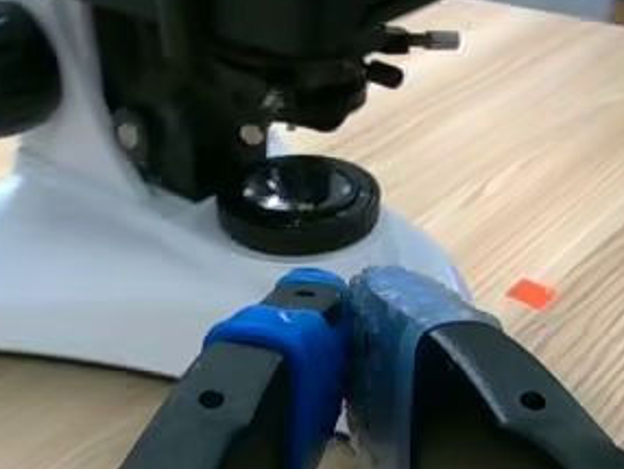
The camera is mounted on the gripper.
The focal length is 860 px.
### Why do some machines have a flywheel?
A flywheel stores rotational energy and helps keep a machine's speed steady.

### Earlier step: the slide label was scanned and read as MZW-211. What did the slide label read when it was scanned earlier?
MZW-211

### Depth of the microscope at column 201, row 105 from the viewer (centimetres)? Use a full sentence.
Looking through the camera, the microscope at column 201, row 105 is about 33.3 cm away.

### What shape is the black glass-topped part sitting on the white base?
Round, like a disc

### In terms of depth, which comes first from the camera: the surface at column 293, row 369 or the surface at column 500, row 127? Use a full sentence.
Comparing the surface at column 293, row 369 and the surface at column 500, row 127, the smaller distance from the camera belongs to the surface at column 293, row 369.

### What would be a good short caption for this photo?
A robot gripper with blue-wrapped fingertips in front of a black and white microscope on a wooden table.

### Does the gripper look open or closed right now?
Closed, fingertips together

